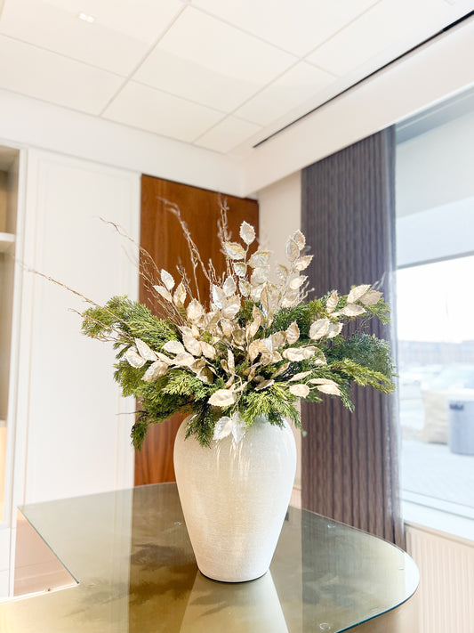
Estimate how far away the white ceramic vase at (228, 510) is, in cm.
100.2
